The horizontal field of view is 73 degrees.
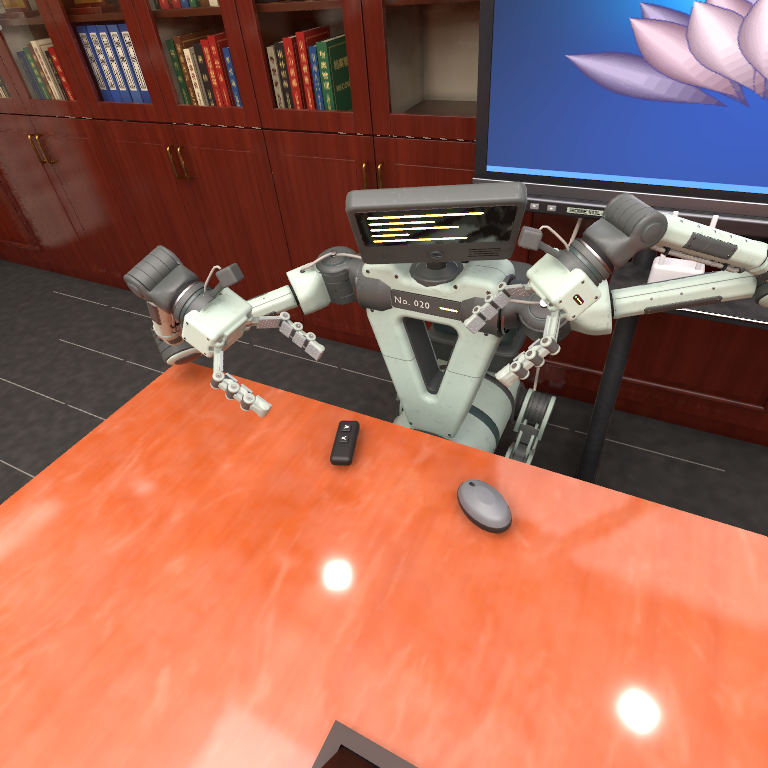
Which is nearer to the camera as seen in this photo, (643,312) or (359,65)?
(643,312)

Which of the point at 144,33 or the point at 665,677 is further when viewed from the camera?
the point at 144,33

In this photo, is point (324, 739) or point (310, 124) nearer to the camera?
point (324, 739)

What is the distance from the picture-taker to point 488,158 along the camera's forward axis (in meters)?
1.22

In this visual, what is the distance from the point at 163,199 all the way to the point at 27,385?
106.0 cm

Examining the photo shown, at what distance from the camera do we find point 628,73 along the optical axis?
1.00m

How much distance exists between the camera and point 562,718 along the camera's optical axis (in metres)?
0.56

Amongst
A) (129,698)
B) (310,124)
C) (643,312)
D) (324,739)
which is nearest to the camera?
(324,739)

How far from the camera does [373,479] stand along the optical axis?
0.83 m

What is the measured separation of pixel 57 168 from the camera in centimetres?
257.1

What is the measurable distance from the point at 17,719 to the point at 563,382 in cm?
180.5

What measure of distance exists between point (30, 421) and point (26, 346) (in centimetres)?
65.7

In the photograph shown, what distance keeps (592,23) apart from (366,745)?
4.027 ft

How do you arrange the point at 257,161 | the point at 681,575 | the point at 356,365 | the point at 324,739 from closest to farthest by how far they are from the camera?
the point at 324,739 < the point at 681,575 < the point at 257,161 < the point at 356,365

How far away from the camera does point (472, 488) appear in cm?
76.0

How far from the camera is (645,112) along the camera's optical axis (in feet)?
3.37

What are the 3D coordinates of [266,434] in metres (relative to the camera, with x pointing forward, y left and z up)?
(0.927, 0.211, -0.091)

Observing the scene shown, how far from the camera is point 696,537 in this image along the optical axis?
2.323 ft

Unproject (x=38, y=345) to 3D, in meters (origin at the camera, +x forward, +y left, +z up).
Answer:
(2.627, 1.759, 0.196)

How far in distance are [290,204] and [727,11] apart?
150.2cm

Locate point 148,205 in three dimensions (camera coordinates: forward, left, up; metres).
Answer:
(2.420, 1.105, 0.837)

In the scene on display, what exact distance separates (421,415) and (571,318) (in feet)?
1.86

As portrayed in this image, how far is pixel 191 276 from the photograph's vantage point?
2.282ft
